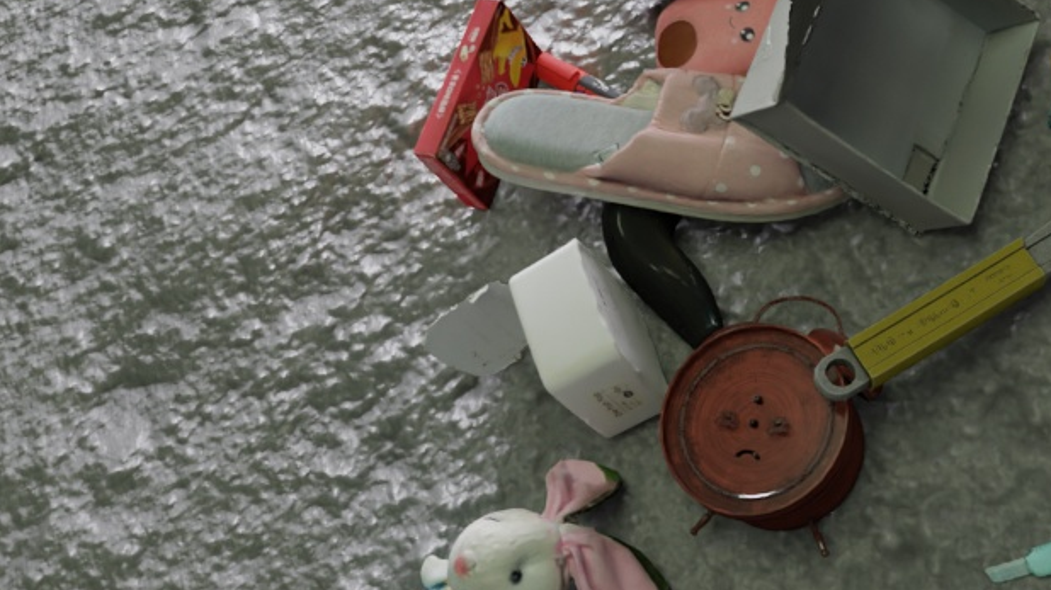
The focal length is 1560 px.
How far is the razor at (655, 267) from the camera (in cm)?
105.1
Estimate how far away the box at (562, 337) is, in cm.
101.7
